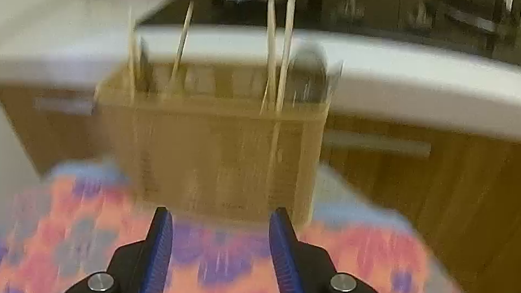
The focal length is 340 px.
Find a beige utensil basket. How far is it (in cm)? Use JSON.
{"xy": [198, 146], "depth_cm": 26.6}
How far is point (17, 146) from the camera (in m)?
0.664
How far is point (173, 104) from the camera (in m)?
0.245
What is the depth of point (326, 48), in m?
0.366
